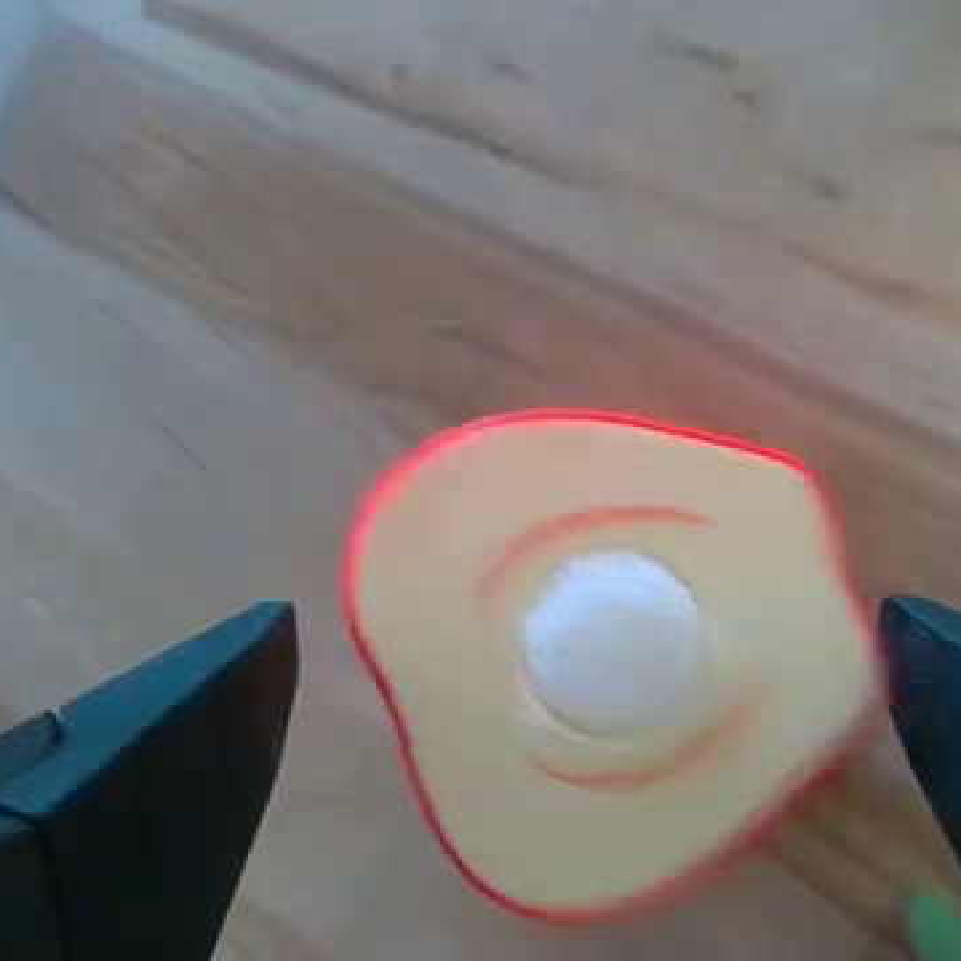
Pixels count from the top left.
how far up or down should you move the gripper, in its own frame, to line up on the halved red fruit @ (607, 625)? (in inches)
Looks like 0.2 inches up.

